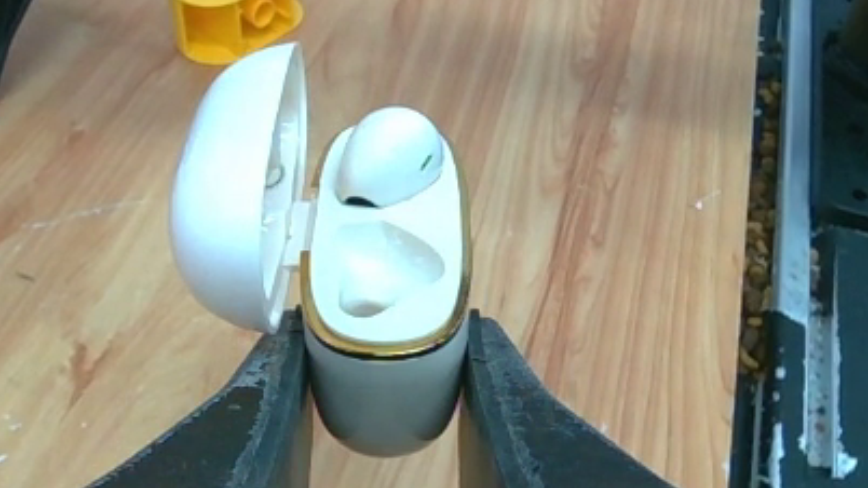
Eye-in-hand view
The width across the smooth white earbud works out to 1.5 cm.
